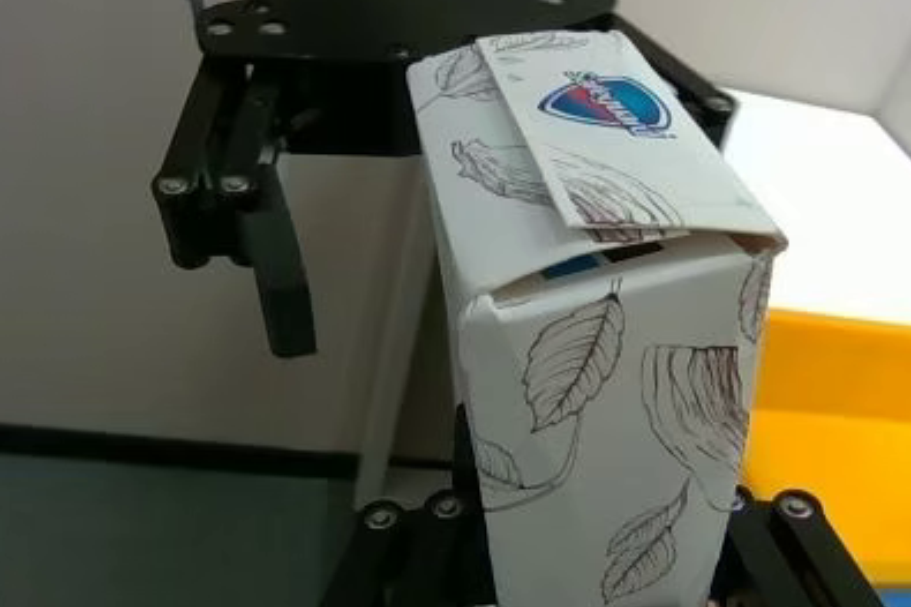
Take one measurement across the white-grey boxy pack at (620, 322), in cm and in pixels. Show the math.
True size ≈ 3.6 cm
Edge pixels: (453, 349), (767, 300)
Apparent size = √((767 − 453)² + (349 − 300)²) = 318 px
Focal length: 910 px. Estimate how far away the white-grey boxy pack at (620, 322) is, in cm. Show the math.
Depth = focal length × true size ÷ apparent size = 910 × 3.6 ÷ 318 = 10.3 cm
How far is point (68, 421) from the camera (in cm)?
118.8
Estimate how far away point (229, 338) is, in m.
1.122
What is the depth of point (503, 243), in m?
0.103
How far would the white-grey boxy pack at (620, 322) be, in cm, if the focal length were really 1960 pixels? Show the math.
Depth = focal length × true size ÷ apparent size = 1960 × 3.6 ÷ 318 = 22.2 cm
